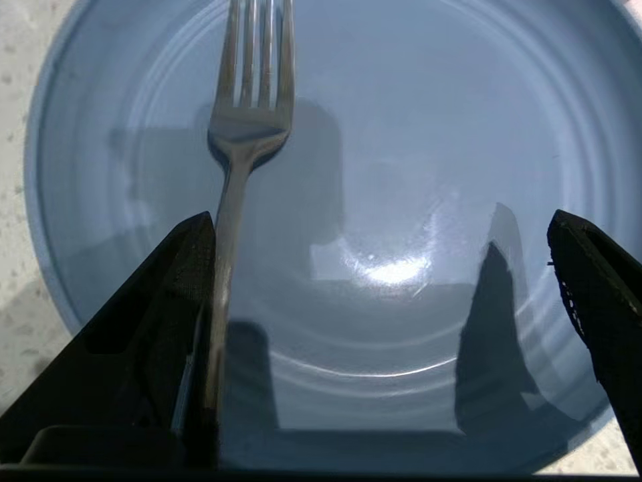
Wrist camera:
Report the depth value at the fork at 249,114.
About 14.2 cm.
is the camera less than 6 cm away from point 513,458
True or false?
False.
From where this photo was taken, how far away is point 218,205?
About 13.6 cm.
